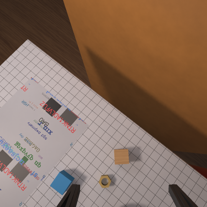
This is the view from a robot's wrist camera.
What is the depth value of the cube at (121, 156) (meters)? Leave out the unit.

0.390

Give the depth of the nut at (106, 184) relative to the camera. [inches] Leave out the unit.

15.6

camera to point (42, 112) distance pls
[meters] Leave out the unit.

0.454

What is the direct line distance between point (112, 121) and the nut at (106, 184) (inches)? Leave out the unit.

5.9

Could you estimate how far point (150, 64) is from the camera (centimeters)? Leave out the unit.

48.5

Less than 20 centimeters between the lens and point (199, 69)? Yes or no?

no

